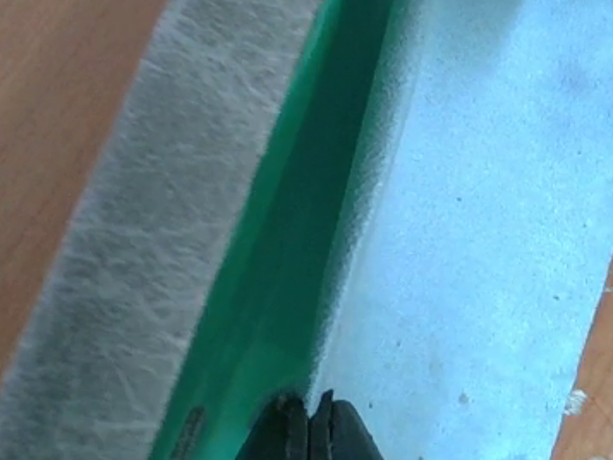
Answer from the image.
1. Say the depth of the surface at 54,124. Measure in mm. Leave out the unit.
166
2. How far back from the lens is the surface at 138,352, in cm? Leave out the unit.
7.0
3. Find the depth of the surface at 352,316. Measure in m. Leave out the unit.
0.117
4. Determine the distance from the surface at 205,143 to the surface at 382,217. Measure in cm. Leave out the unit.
5.1
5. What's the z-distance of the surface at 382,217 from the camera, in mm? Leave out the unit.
119
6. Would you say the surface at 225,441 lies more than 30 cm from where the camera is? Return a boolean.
False
